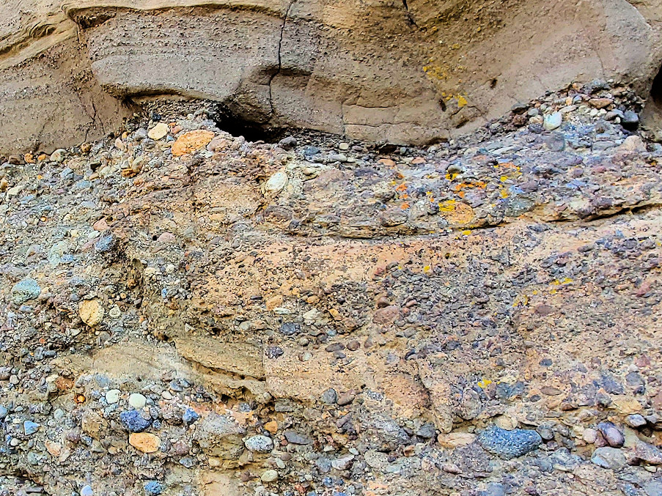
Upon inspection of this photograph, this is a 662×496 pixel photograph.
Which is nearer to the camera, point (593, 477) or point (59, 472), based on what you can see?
point (593, 477)

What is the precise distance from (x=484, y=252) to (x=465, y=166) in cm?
45

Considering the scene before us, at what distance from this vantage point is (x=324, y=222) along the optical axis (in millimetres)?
2595

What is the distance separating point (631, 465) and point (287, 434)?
107 cm

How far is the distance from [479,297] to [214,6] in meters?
1.87

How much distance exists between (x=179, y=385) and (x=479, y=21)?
2107 mm

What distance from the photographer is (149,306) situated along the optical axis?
2670 mm

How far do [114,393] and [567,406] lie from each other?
1628 millimetres

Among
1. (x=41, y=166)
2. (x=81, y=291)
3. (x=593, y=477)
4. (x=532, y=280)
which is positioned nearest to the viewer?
(x=593, y=477)

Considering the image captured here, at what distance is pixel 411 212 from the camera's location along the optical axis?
260 cm

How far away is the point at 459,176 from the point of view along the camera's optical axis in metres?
2.66

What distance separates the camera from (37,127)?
346 centimetres

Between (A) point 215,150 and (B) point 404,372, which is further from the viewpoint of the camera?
(A) point 215,150

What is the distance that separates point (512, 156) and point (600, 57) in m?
0.57

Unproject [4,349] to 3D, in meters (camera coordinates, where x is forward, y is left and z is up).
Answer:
(2.77, 1.45, -0.45)

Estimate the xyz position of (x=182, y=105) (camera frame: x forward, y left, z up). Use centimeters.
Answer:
(308, 70, 66)

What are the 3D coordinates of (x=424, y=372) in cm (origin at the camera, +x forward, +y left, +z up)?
(226, -31, -43)

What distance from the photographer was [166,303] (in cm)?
261

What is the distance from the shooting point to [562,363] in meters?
2.14

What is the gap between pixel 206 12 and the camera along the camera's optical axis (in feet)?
10.3

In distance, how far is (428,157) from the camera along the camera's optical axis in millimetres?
2980

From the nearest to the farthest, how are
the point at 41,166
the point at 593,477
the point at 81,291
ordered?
the point at 593,477 → the point at 81,291 → the point at 41,166

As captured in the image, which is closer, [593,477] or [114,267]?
[593,477]
